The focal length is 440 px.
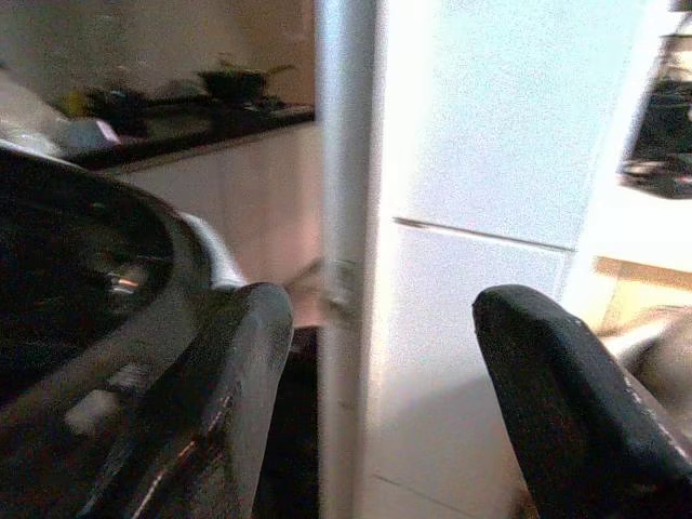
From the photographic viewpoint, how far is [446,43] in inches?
9.62

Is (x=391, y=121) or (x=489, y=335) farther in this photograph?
(x=391, y=121)

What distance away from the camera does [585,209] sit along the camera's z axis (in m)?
0.255

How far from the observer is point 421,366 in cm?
34.6

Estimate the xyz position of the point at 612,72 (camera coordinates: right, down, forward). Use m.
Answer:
(0.133, -0.095, 0.223)

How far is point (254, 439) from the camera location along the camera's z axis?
75 mm

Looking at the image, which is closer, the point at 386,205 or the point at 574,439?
the point at 574,439

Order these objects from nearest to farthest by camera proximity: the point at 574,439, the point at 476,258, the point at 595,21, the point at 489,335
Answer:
the point at 574,439, the point at 489,335, the point at 595,21, the point at 476,258

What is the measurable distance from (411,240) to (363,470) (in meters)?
0.259

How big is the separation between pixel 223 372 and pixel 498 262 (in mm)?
253

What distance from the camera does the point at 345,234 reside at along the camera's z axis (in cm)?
35.3

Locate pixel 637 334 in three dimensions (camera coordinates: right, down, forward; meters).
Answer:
(0.232, 0.061, 0.355)

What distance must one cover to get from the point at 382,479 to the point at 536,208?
0.306 meters

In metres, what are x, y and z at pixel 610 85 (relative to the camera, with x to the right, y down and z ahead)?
(0.133, -0.089, 0.225)

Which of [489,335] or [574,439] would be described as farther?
[489,335]

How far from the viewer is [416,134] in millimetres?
273

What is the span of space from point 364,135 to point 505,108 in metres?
0.100

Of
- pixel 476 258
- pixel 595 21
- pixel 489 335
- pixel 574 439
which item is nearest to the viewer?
pixel 574 439

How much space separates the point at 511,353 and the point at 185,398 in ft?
0.190

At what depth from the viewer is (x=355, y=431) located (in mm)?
437

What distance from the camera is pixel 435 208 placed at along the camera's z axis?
290 mm

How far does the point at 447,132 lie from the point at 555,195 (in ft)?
0.241

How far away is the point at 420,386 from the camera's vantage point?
35.7 cm
